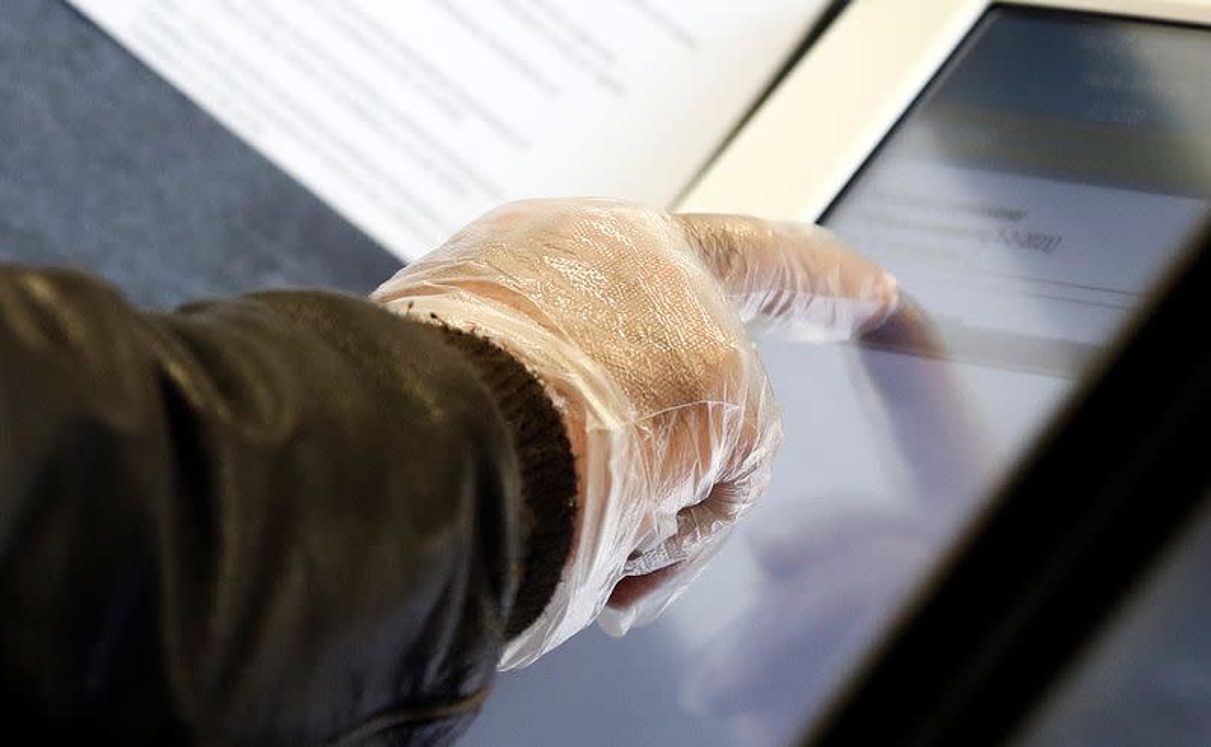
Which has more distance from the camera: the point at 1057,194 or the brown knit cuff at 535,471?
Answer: The point at 1057,194.
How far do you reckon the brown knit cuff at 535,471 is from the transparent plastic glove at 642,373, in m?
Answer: 0.060 m.
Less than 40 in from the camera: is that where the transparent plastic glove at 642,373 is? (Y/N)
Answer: Y.
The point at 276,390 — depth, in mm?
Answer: 423 mm.
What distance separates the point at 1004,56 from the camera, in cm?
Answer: 64.7 cm.
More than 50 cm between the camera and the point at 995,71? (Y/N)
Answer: Y.
